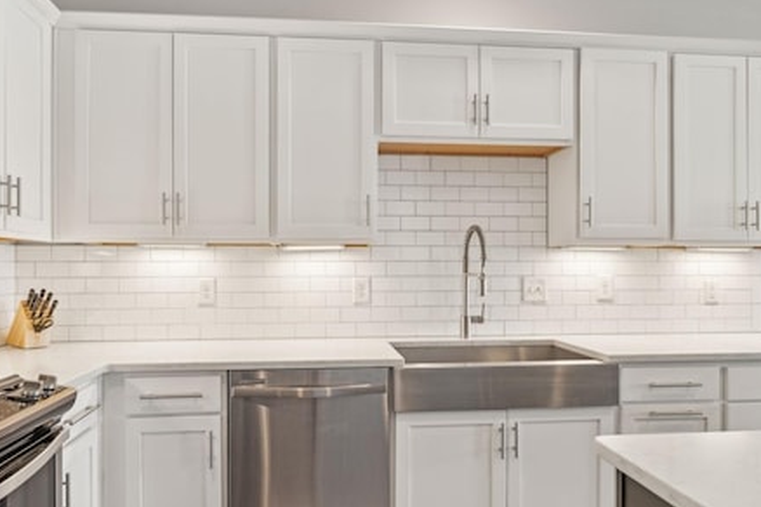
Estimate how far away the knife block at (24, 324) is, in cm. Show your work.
Endpoints: (21, 300), (21, 349)
Real size ≈ 20.2 cm
Size in the image = 349 − 300 = 49 px
Focal length ≈ 600 px
Distance from the camera = focal length × real size ÷ size in the image = 600 × 20.2 ÷ 49 = 247.3 cm
